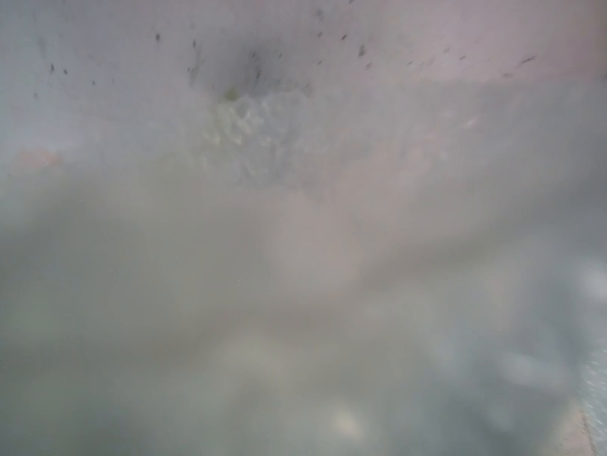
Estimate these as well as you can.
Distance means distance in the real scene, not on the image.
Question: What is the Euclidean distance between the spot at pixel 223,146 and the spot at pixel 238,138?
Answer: 0.8 cm

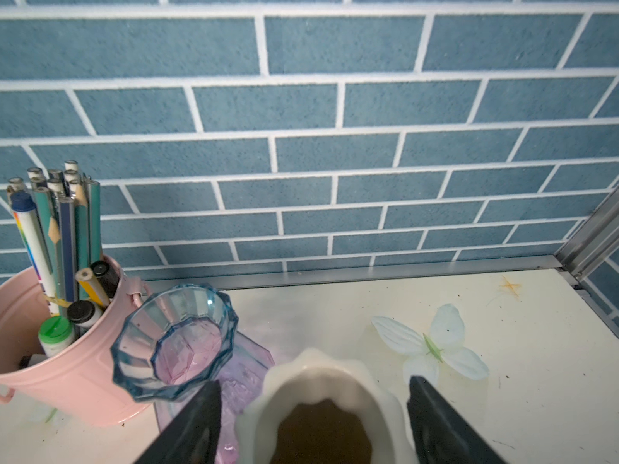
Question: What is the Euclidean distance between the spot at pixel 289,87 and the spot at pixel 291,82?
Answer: 0.4 cm

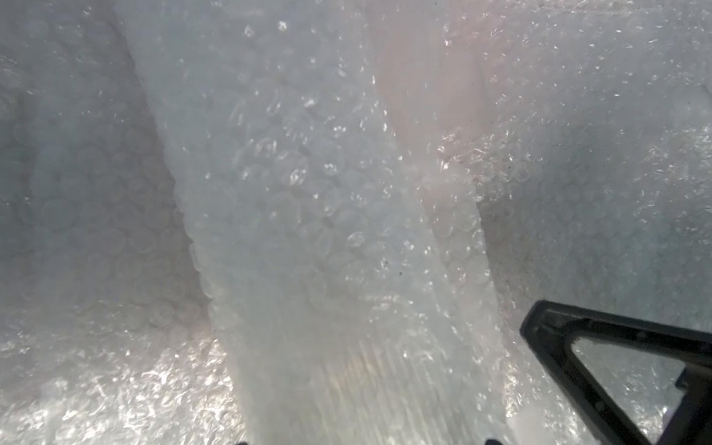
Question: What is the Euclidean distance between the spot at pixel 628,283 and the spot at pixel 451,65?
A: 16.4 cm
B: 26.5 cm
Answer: A

